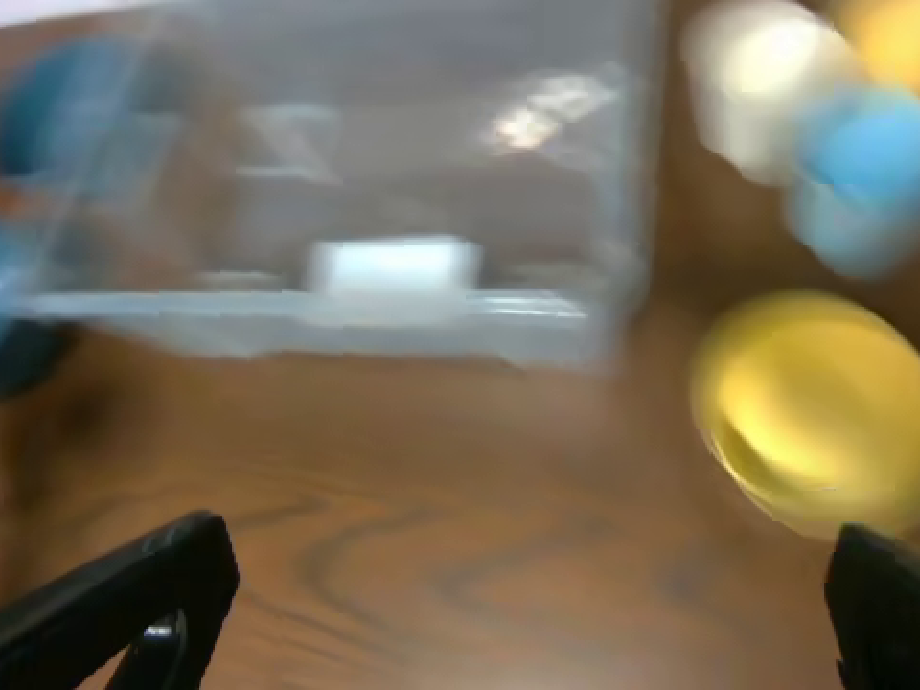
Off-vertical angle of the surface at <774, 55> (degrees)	87
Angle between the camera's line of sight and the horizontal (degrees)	62
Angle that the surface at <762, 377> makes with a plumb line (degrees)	65
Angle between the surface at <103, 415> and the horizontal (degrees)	0
